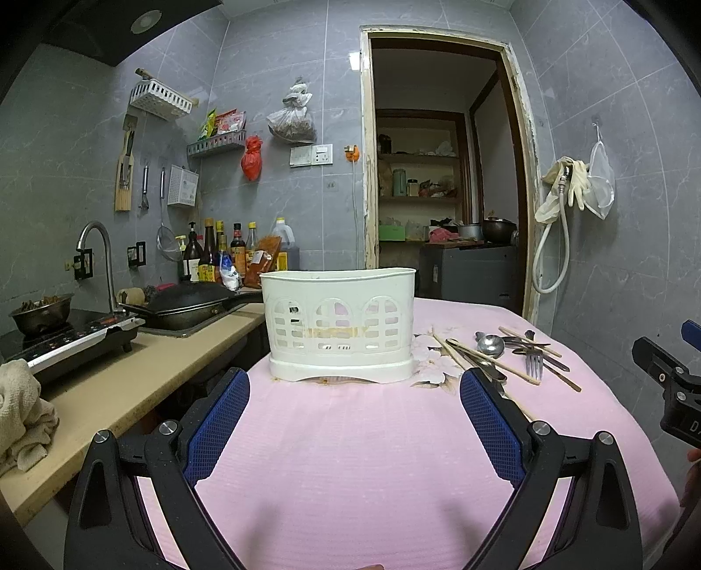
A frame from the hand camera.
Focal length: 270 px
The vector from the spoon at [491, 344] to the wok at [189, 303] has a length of 64.7 centimetres.
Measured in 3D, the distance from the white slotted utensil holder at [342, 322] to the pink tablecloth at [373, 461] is 15.7 centimetres.
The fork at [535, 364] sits 29.8 centimetres from the camera.
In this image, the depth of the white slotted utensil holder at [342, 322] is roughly 30.1 centimetres.
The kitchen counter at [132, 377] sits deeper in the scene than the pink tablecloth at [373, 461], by 9.0 centimetres.
